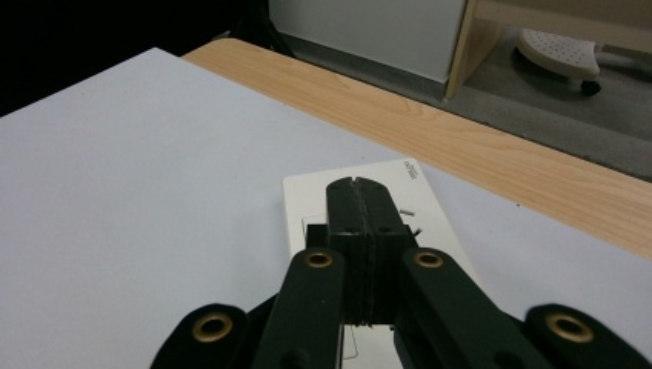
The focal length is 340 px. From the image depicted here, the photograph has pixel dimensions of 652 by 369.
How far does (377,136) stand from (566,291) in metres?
0.177

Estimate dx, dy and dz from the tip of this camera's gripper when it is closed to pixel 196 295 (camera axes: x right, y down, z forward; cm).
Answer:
(-7.9, 5.4, 6.8)

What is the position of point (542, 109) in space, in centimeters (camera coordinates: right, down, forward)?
(84.0, -28.8, 128.7)

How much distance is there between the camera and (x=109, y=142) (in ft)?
0.901

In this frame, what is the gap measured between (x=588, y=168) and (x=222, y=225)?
0.277 metres

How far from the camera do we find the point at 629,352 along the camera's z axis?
51mm

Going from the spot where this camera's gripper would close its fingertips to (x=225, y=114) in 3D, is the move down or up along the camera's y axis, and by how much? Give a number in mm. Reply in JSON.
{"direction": "up", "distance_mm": 68}

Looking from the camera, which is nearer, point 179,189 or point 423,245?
point 423,245

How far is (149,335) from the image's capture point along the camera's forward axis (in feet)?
0.548

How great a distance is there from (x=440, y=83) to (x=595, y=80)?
61.6 cm

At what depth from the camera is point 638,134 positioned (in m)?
1.171

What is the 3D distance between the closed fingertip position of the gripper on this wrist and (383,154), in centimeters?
14.5

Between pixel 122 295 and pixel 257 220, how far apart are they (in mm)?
84

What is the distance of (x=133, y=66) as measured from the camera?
358 millimetres

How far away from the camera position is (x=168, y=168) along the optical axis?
0.819ft

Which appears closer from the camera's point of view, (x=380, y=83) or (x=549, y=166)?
(x=549, y=166)

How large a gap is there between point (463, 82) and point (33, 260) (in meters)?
1.524

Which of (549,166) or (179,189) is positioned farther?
(549,166)

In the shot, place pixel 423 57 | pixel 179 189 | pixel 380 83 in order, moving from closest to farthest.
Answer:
1. pixel 179 189
2. pixel 423 57
3. pixel 380 83

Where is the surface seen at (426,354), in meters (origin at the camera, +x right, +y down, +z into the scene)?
(0.020, 0.033, 0.065)

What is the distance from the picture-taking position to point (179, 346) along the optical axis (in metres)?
0.052

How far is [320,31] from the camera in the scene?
1.488 meters

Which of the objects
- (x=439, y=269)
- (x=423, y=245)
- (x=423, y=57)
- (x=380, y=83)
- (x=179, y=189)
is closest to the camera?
(x=439, y=269)

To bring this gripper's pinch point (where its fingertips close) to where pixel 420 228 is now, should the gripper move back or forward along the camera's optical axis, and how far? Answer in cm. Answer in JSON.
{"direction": "forward", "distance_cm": 6.1}

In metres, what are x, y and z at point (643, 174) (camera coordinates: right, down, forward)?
(1.002, -0.030, 1.047)

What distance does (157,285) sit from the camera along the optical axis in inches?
7.31

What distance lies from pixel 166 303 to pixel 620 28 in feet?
4.231
